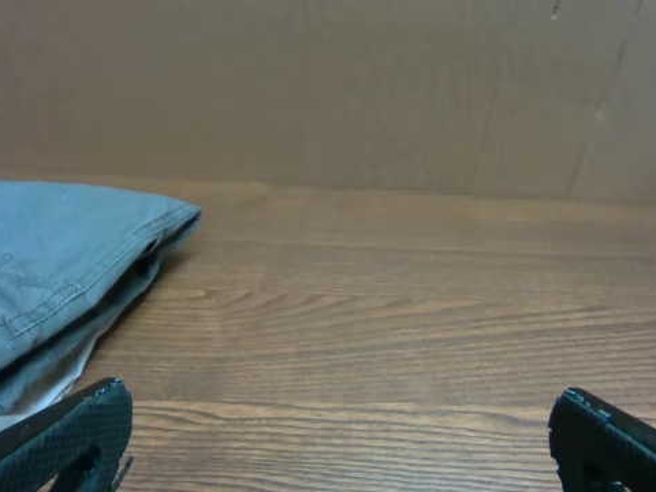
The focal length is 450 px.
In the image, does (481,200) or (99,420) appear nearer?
(99,420)

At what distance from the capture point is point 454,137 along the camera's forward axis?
582 mm

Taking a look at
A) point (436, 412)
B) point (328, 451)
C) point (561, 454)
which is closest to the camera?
point (561, 454)

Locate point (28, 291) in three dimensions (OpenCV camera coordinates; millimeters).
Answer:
(-179, 27, 271)

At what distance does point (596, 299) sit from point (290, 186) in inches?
15.33

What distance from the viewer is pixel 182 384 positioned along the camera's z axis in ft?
1.006

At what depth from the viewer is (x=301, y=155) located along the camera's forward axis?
59.7 centimetres

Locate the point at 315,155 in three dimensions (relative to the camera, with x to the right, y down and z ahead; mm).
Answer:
(-17, -122, 597)

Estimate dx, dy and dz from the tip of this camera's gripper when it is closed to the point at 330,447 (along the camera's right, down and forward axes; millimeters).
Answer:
(-2, 89, 175)

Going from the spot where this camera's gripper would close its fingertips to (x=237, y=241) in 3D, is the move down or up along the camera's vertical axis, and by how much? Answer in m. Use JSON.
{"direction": "up", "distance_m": 0.039}

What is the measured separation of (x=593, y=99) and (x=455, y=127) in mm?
178

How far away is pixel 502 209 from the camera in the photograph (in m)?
0.588

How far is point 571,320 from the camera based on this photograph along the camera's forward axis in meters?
0.389

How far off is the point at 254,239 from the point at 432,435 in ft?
0.918

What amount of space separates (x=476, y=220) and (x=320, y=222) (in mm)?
198

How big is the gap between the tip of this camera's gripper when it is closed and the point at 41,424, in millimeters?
54

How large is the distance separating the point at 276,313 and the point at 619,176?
539 mm

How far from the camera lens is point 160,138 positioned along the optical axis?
1.919 ft

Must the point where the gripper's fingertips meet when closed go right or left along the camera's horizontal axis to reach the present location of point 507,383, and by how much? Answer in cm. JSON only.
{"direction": "right", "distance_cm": 13.0}

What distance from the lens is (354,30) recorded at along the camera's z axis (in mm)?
510

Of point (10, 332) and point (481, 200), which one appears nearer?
point (10, 332)

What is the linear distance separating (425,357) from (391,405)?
5.6 centimetres

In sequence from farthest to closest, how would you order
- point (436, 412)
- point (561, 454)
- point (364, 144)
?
point (364, 144) → point (436, 412) → point (561, 454)

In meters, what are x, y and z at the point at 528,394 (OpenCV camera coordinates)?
(0.145, 0.107, 0.314)

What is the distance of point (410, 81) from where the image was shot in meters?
0.541

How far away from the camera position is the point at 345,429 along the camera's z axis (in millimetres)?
281

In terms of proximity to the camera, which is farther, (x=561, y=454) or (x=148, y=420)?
(x=148, y=420)
